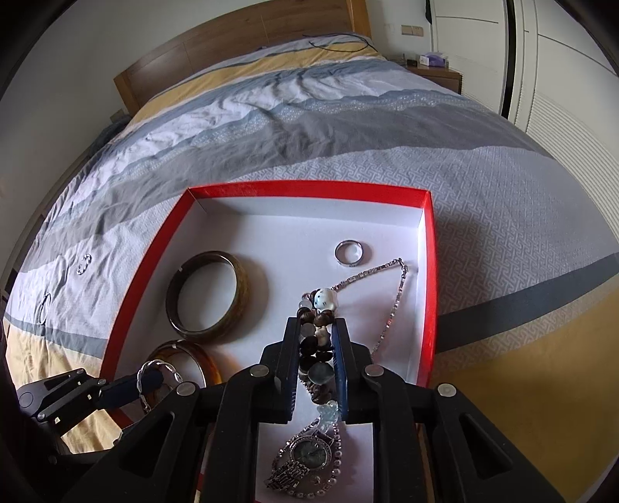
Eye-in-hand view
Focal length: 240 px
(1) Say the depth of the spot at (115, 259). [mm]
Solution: Close to 232 millimeters.
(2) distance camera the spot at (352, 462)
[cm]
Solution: Roughly 10 centimeters from the viewpoint.
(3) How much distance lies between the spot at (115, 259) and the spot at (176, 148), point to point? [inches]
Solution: The distance is about 11 inches.
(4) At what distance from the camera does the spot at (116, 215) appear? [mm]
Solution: Somewhere near 299 millimeters.
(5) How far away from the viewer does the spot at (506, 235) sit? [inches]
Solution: Around 6 inches.
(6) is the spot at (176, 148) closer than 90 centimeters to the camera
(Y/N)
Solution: Y.
